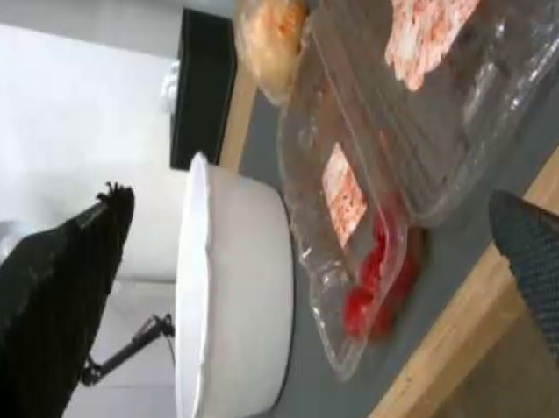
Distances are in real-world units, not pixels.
The estimated distance from the spot at (206, 17) to the spot at (386, 102) is 63.7 centimetres.
The picture puts the spot at (322, 364) at a depth of 36.0 centimetres.
For the spot at (386, 102) versus the spot at (206, 17), closer to the camera is the spot at (386, 102).
Between the spot at (108, 217) and the spot at (68, 122), the lens is nearest to the spot at (108, 217).
The spot at (89, 183) has a depth from the camera of 98.2 centimetres.
The distance between the camera and the spot at (210, 54) comes out to 78.7 centimetres.
Between the spot at (89, 183) and the spot at (210, 54), the distance is 40.5 centimetres.
